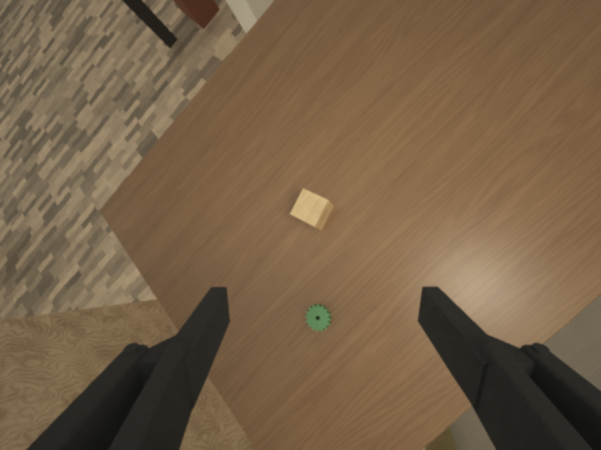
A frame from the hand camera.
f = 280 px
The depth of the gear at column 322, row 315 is 36 cm.
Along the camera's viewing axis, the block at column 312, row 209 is 36 cm out.
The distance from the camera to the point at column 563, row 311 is 30 cm.
